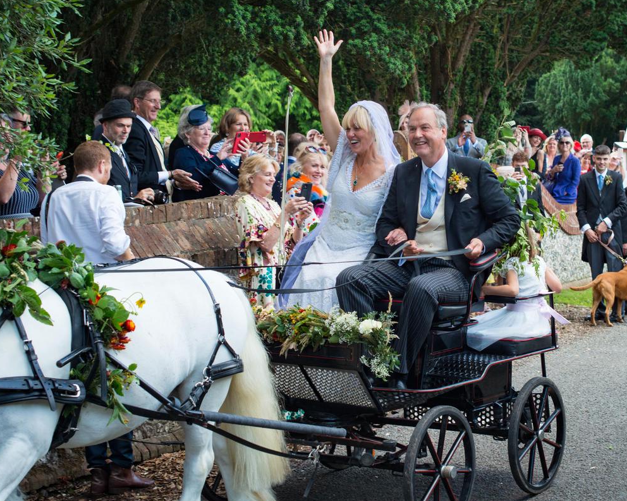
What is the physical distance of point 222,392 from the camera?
5393mm

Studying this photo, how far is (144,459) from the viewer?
7113 mm

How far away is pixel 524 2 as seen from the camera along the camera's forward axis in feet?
72.3

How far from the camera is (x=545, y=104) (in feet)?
184

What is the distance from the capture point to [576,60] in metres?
25.4

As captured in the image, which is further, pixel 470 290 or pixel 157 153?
pixel 157 153

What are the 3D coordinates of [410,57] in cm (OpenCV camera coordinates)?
(193, -385, 1806)

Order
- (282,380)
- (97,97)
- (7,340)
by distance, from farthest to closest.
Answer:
(97,97)
(282,380)
(7,340)

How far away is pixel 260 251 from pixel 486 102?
64.3 ft

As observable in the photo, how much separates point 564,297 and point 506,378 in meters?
10.0

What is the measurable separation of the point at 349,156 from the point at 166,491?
2.74m

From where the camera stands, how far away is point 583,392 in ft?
30.4

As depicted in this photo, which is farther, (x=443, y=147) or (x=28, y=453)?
(x=443, y=147)

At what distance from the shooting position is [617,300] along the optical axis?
13.7 m

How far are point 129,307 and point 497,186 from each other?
8.98 ft

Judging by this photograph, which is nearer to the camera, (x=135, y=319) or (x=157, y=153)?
(x=135, y=319)

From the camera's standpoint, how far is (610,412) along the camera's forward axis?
8415 millimetres

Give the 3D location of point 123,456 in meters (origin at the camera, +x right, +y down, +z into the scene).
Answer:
(-1.32, 1.43, 6.32)

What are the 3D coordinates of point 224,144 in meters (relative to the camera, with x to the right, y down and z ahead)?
(-0.96, -1.13, 9.68)

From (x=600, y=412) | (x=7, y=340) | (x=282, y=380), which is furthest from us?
(x=600, y=412)

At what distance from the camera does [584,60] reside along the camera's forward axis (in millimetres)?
25349

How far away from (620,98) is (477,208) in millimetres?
50821

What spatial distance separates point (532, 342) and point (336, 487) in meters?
1.74
